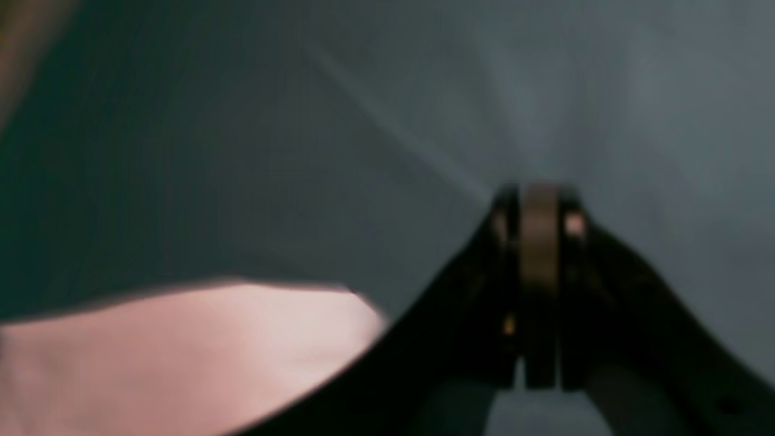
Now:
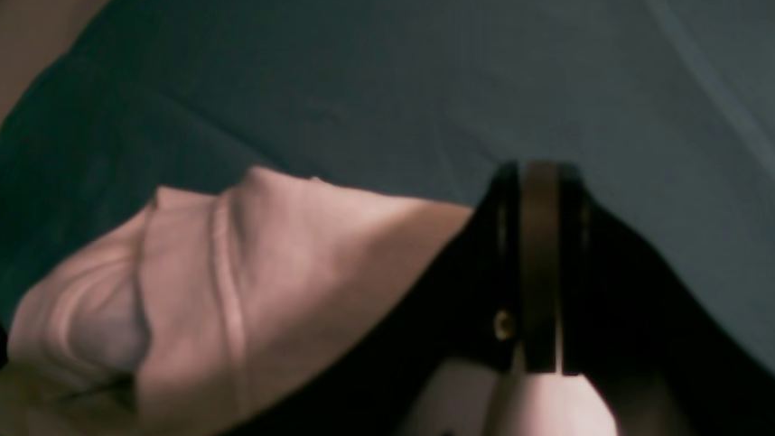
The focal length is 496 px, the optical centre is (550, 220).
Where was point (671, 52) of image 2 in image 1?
[377, 91]
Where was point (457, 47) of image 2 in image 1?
[210, 149]
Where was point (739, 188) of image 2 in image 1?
[449, 174]
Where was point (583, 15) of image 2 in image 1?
[305, 86]
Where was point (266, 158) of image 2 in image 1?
[68, 310]
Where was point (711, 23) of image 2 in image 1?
[400, 58]
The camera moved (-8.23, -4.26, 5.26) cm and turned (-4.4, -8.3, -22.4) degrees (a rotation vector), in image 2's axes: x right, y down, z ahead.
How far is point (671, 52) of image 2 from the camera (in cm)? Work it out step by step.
Same point in image 1: (377, 91)
Lens distortion: small
Without the rotation = (377, 91) rotated by (4.4, 8.3, 22.4) degrees = (517, 12)
Shift in x = 517 − 671 = -154 px
Pixels from centre = 517 − 550 = -33 px
Depth = (focal length × move right − pixels from centre × move ahead) / shift = (496 × (-8.23) − (-33) × 5.26) / (-154) = (-4082.08 − (-173.58)) / (-154) = -3908.5 / (-154) = 25.4 cm
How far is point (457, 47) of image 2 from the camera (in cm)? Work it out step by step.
Same point in image 1: (210, 149)
Lens distortion: small
Without the rotation = (210, 149) rotated by (4.4, 8.3, 22.4) degrees = (354, 13)
Shift in x = 354 − 457 = -103 px
Pixels from centre = 354 − 550 = -196 px
Depth = (focal length × move right − pixels from centre × move ahead) / shift = (496 × (-8.23) − (-196) × 5.26) / (-103) = (-4082.08 − (-1030.96)) / (-103) = -3051.12 / (-103) = 29.6 cm
